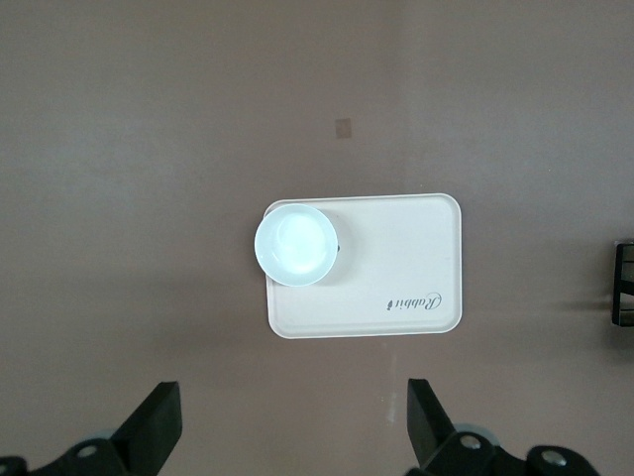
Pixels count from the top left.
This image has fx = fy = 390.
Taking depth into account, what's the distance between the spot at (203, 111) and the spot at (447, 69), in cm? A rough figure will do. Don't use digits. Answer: thirty-eight centimetres
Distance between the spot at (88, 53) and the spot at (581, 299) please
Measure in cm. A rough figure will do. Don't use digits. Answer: eighty-six centimetres
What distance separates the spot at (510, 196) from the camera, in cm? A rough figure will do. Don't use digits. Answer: fifty-nine centimetres
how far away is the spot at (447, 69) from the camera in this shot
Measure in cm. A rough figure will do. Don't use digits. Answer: fifty-eight centimetres
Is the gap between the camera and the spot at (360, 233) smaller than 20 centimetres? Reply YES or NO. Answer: NO
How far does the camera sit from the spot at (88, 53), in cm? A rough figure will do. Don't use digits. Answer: fifty-eight centimetres
